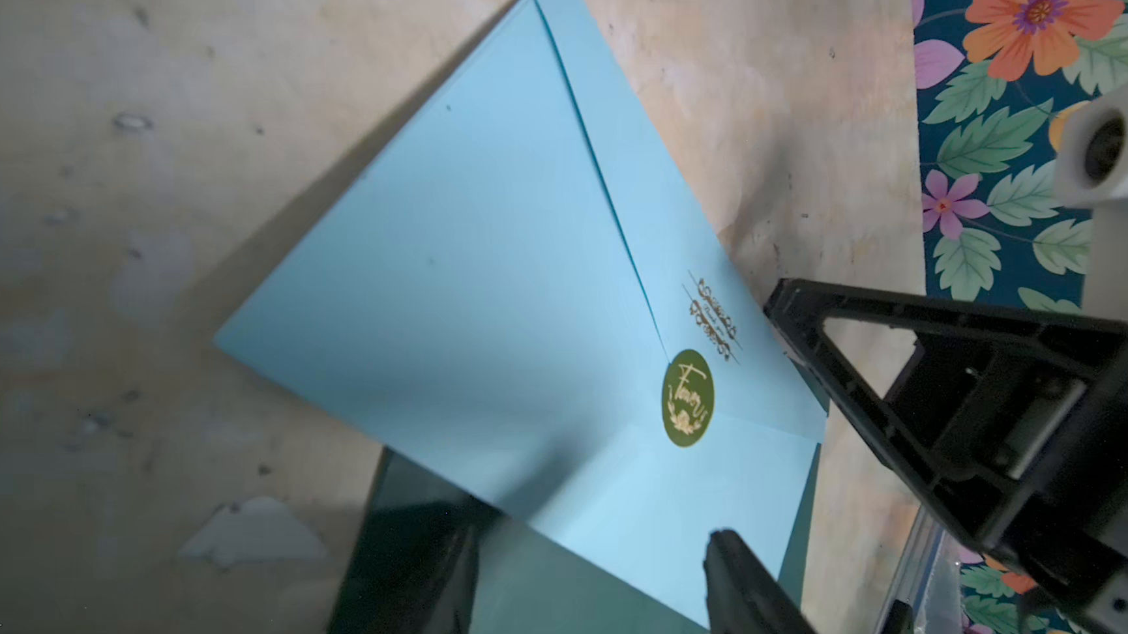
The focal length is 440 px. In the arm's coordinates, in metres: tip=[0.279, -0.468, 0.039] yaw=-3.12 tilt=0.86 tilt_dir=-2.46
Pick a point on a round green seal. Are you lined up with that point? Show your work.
Round green seal: at (687, 400)
Spot straight below the gripper: (548, 520)
Gap right in the image ≈ 0.057 m
Gap up in the image ≈ 0.021 m
Image right, in the arm's axes = (cos(yaw), sin(yaw)) = (cos(-3.12), sin(-3.12)) = (-1.000, -0.022)
Image up, in the arm's axes = (-sin(yaw), cos(yaw)) = (0.022, -1.000)
Move = gap right * image right + gap up * image up = 0.057 * (-1.000, -0.022) + 0.021 * (0.022, -1.000) = (-0.057, -0.022) m
New position = tip + move = (0.279, -0.468) + (-0.057, -0.022) = (0.222, -0.490) m
Distance to move = sqrt((-0.057)^2 + (-0.022)^2) = 0.061 m
Lined up (within 0.02 m)? 0.061 >= 0.02, so no
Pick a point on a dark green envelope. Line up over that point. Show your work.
Dark green envelope: at (555, 593)
Spot straight below the gripper: (548, 520)
Gap right in the image ≈ 0.004 m
Gap up in the image ≈ -0.019 m
Image right, in the arm's axes = (cos(yaw), sin(yaw)) = (cos(-3.12), sin(-3.12)) = (-1.000, -0.022)
Image up, in the arm's axes = (-sin(yaw), cos(yaw)) = (0.022, -1.000)
Move = gap right * image right + gap up * image up = 0.004 * (-1.000, -0.022) + (-0.019) * (0.022, -1.000) = (-0.004, 0.019) m
New position = tip + move = (0.279, -0.468) + (-0.004, 0.019) = (0.275, -0.449) m
Distance to move = sqrt((-0.004)^2 + 0.019^2) = 0.019 m
Lined up already (within 0.02 m)? 0.019 < 0.02, so yes
